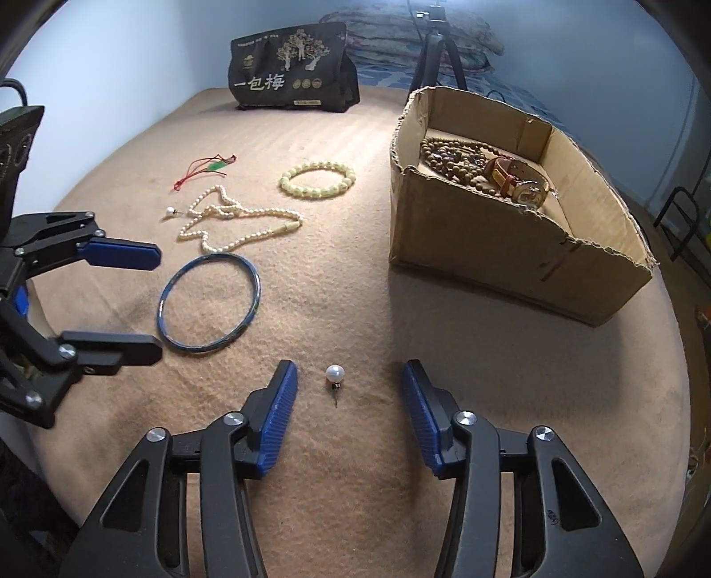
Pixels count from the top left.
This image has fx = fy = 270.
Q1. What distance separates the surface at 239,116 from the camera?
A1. 35.8 centimetres, roughly.

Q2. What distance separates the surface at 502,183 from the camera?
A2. 18.5 centimetres, roughly.

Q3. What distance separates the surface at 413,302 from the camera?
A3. 14.5 centimetres, roughly.

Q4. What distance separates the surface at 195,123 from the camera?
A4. 37.0 centimetres, roughly.

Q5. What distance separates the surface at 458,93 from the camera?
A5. 24.0 centimetres, roughly.

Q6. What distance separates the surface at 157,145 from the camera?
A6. 32.8 centimetres, roughly.

